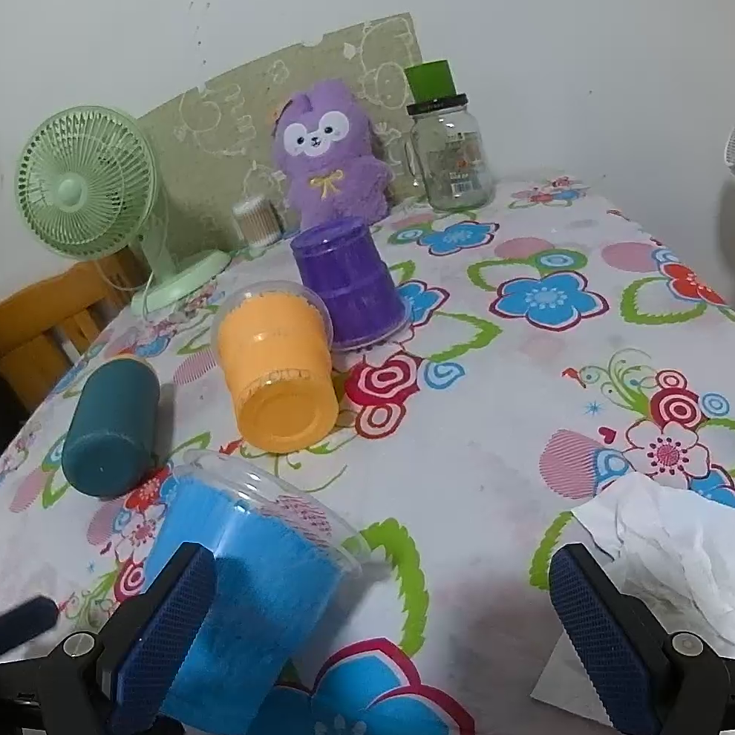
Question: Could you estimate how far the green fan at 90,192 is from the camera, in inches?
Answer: 16.9in

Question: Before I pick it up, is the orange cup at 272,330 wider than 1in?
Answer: Yes

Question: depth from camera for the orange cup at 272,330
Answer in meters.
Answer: 0.234m

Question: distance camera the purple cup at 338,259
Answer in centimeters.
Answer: 27.2cm

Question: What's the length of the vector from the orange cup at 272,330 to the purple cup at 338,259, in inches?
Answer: 2.8in

